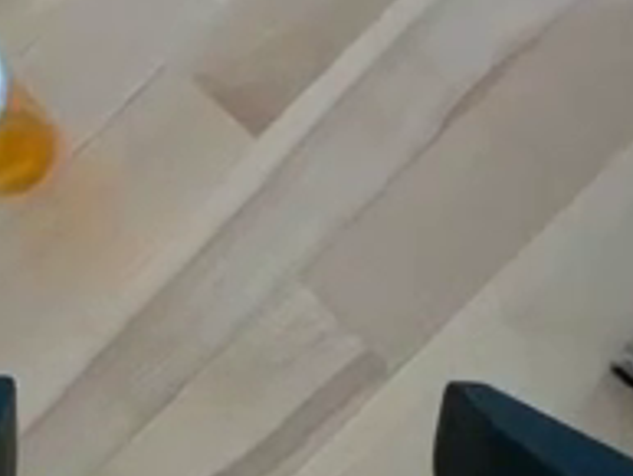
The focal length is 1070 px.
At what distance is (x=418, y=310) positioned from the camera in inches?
14.57

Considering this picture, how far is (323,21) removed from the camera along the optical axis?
39.7cm

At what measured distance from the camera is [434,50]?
39.0 cm

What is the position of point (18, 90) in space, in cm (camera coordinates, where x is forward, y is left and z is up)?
(38.4, 11.1, 5.5)

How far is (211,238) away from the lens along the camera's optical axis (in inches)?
15.06

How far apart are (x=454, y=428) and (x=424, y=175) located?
0.279 metres

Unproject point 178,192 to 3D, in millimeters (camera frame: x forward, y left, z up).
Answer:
(388, 51, 17)

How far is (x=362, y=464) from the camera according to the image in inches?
14.19

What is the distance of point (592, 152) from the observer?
1.235 feet

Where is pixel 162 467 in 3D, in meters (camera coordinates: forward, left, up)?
(0.366, 0.054, -0.080)

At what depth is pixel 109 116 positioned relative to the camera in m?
0.397

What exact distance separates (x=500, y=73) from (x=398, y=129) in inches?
1.55

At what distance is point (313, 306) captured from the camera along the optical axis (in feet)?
1.226

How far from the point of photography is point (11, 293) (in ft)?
1.264

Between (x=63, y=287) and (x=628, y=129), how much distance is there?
20.3 centimetres

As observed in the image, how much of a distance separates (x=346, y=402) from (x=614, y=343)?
0.088 m

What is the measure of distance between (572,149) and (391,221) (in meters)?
0.064
